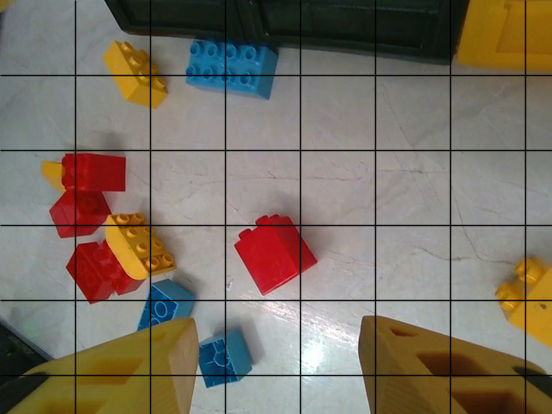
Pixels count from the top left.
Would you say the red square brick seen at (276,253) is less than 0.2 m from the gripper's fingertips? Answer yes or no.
Yes
